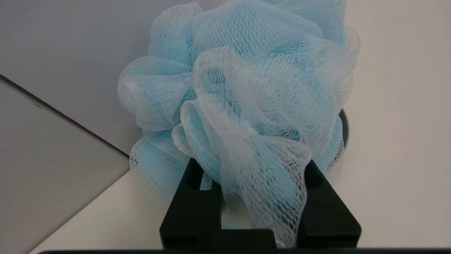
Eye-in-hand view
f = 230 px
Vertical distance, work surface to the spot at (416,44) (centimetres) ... 0.0
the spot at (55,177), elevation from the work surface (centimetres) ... 5.6
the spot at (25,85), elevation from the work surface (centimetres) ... 12.8
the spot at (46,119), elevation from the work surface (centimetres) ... 10.2
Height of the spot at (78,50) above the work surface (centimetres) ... 12.7
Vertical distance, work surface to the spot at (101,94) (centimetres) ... 9.2
